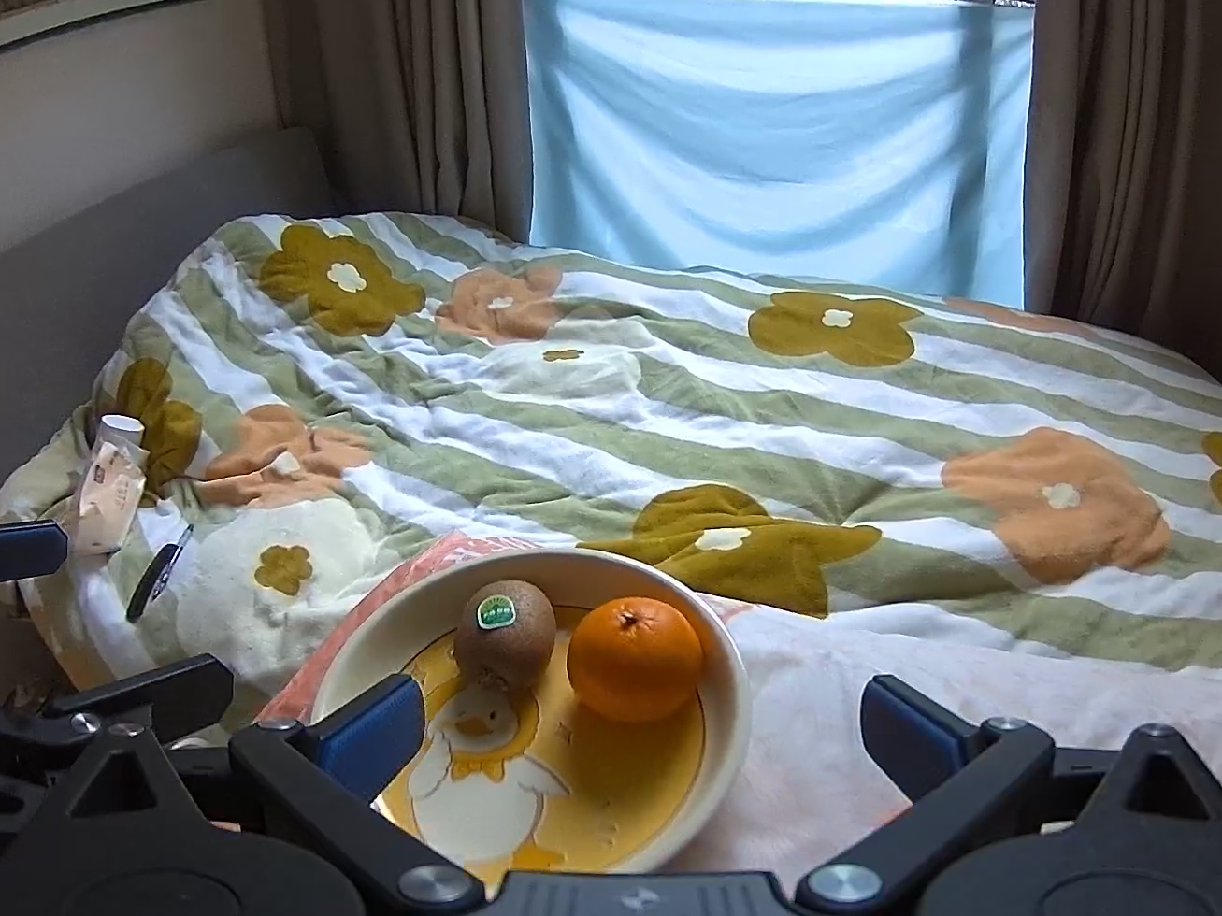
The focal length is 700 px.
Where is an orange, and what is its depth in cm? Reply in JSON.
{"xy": [636, 658], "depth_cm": 29.5}
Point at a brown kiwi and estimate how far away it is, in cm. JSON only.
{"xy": [505, 633], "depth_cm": 32.2}
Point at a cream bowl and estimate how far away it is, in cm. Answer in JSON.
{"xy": [727, 691], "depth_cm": 29.8}
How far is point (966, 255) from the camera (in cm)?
133.1
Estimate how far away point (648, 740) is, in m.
0.307
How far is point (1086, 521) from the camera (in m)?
0.668
